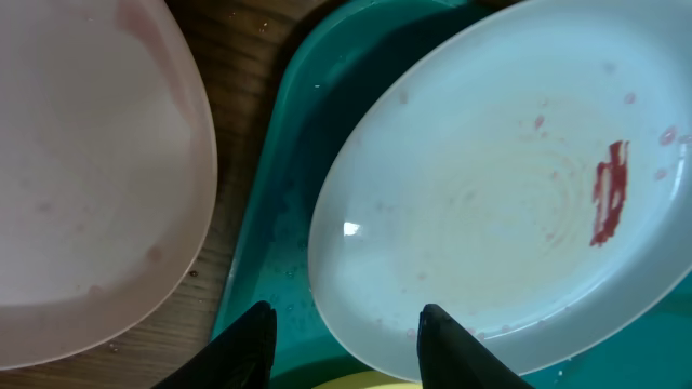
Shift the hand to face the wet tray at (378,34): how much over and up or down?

right: 12 mm, then up: 69 mm

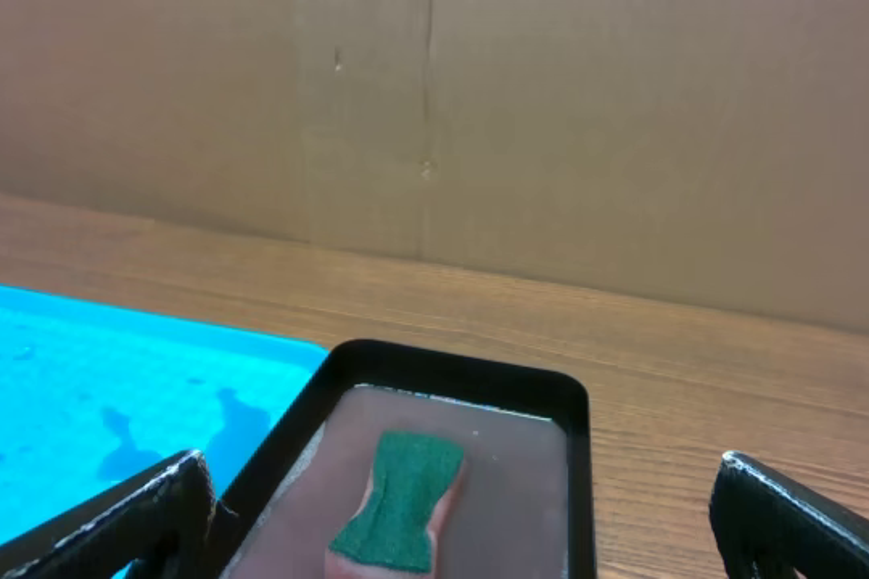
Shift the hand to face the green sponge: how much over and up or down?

left: 40 mm, then down: 161 mm

